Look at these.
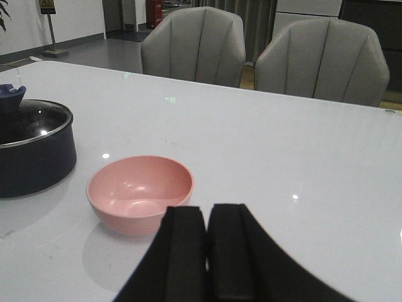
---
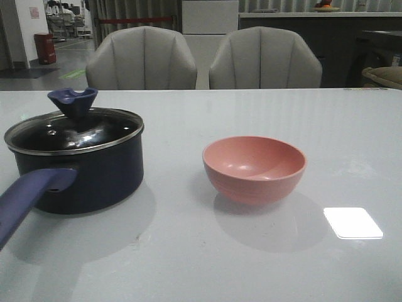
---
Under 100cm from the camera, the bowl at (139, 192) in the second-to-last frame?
yes
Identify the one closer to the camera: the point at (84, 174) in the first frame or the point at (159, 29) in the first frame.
the point at (84, 174) in the first frame
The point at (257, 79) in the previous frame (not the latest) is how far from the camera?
about 120.3cm
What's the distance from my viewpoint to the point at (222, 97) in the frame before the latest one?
about 85.3cm
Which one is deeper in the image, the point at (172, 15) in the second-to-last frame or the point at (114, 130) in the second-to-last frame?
the point at (172, 15) in the second-to-last frame
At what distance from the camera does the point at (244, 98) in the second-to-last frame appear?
about 84.4cm
